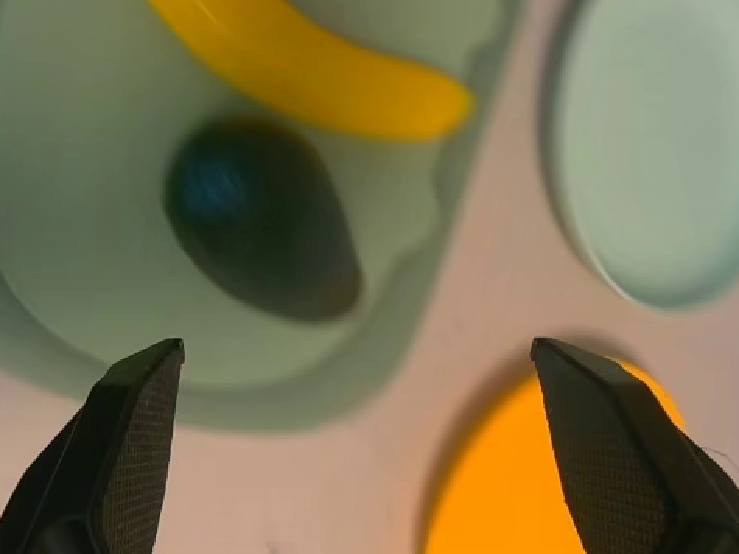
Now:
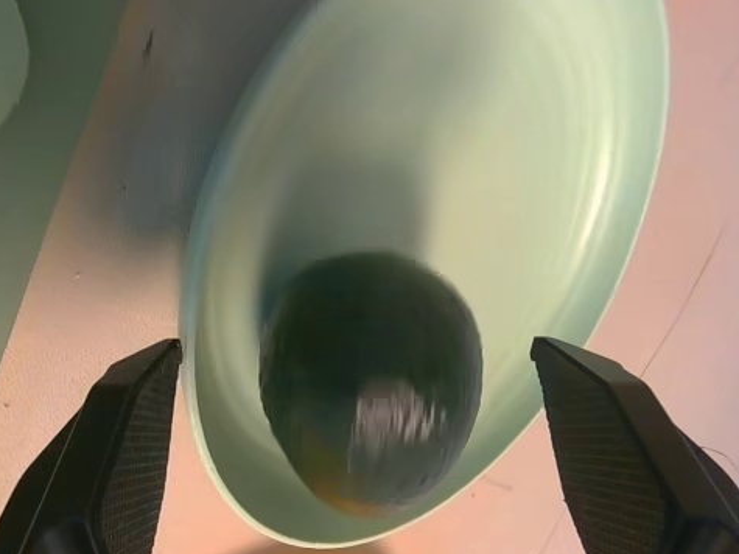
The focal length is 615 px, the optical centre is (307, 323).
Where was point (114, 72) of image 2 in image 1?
[526, 24]
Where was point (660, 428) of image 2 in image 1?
on the gripper
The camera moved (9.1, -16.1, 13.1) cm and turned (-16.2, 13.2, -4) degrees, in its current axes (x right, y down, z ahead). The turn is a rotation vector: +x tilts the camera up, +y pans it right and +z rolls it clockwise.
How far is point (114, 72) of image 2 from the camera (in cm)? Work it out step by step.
Match in image 1: (526, 24)
Lens distortion: small
With the camera's turn undone = (526, 24) rotated by (16.2, -13.2, 4) degrees = (431, -188)
Disparity in x = 431 - 114 = 317 px
Pixels from centre = 431 - 307 = 124 px
Depth = (focal length · move right - pixels from centre · move ahead) / disparity = (615 · 9.1 - 124 · 13.1) / 317 = (5596.5 - 1624.4) / 317 = 3972.1 / 317 = 12.5 cm
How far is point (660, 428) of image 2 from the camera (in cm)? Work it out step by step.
Match in image 1: it moves with the camera, so can't triangulate
Estimated depth ≈ 9.0 cm
